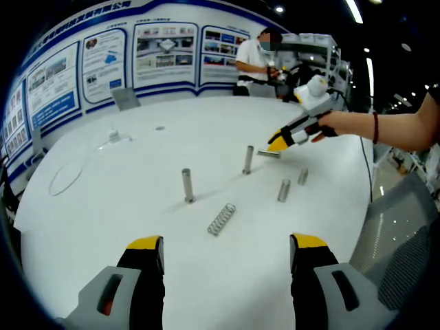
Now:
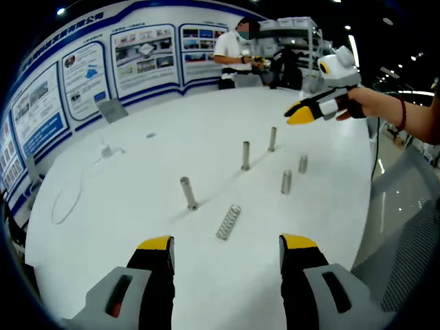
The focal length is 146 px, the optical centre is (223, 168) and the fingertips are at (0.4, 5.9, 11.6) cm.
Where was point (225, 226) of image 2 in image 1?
[217, 222]
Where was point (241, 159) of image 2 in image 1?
[243, 162]
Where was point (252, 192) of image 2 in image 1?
[249, 195]
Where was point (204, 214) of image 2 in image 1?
[199, 209]
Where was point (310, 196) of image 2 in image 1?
[306, 207]
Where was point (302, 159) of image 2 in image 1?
[302, 171]
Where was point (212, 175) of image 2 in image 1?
[212, 173]
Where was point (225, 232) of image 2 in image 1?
[217, 228]
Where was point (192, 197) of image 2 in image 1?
[191, 190]
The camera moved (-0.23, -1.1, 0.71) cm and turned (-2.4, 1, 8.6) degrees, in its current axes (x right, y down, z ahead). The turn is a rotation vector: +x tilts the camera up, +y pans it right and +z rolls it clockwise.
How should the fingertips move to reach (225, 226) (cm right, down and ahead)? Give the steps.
Same point in image 1: (217, 222)
Lens distortion: too large to triangulate
Estimated depth ≈ 18.0 cm
Right of the camera ≈ 0.1 cm
Down from the camera ≈ 7.6 cm
Offset = (right, down, depth) − fingertips = (0.1, 7.6, 18.0) − (0.4, 5.9, 11.6) = (-0.3, 1.7, 6.4) cm
Between the fingers? no
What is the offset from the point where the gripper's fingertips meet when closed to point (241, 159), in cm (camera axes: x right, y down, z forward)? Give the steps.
Same point in image 1: (243, 162)
Lens distortion: small
Without the rotation = (243, 162) rotated by (2.4, -1, -8.6) degrees = (239, 153)
Disparity in y = 153 − 159 = -6 px, too small to triangulate
Estimated depth ≈ 31.1 cm
Right of the camera ≈ 3.8 cm
Down from the camera ≈ -2.1 cm
Offset = (right, down, depth) − fingertips = (3.8, -2.1, 31.1) − (0.4, 5.9, 11.6) = (3.4, -8.0, 19.5) cm
Between the fingers? no
